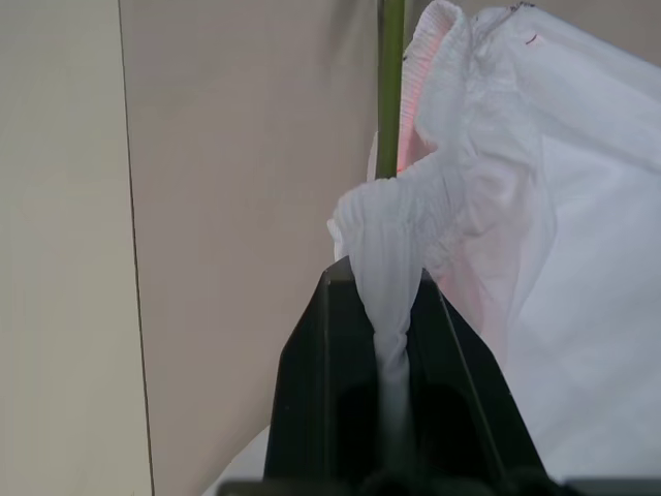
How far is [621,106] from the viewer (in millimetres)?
190

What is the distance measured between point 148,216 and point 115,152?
0.243 feet

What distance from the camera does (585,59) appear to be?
19.5 centimetres

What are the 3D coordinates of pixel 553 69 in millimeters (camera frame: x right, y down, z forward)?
(109, -89, 198)

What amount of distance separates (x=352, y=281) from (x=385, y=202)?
1.5cm

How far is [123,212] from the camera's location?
0.291 metres

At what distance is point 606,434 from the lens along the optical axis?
17.7 centimetres

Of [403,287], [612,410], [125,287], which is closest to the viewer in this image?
[403,287]

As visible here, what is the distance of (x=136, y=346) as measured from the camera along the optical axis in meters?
0.250

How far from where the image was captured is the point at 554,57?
0.198m

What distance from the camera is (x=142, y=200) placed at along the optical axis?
0.287 meters

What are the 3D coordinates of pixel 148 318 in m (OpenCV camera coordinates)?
(-0.115, 0.043, 0.254)

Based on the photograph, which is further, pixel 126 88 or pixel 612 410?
pixel 126 88

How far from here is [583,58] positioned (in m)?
0.195

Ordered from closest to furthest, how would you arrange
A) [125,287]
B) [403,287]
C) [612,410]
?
1. [403,287]
2. [612,410]
3. [125,287]

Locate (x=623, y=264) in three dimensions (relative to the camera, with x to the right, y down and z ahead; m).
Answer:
(0.136, 0.006, 0.188)

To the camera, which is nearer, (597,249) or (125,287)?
(597,249)

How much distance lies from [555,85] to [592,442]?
168 mm

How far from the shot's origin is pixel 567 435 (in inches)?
7.06

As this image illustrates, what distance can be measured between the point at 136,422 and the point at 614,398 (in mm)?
248

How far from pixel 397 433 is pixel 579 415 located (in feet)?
0.539

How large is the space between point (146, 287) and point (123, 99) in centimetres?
17.0
